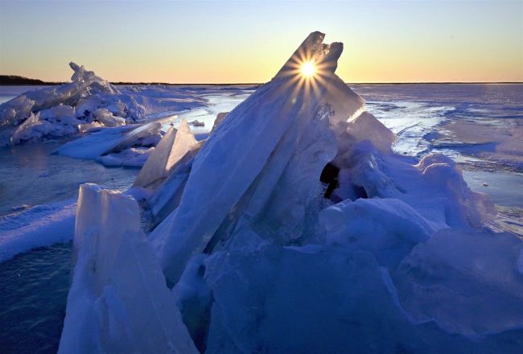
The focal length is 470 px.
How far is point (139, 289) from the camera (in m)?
1.520
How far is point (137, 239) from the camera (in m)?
1.548
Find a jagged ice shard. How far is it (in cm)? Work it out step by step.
Position in the image: (254, 153)
Edge pixels: (162, 266), (341, 44)
Size in the image = √((341 − 162)² + (266 − 44)²) = 285 px
True size ≈ 124.6 cm
Distance = focal length × true size ÷ size in the image = 470 × 124.6 ÷ 285 = 205.5 cm
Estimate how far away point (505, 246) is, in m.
1.614
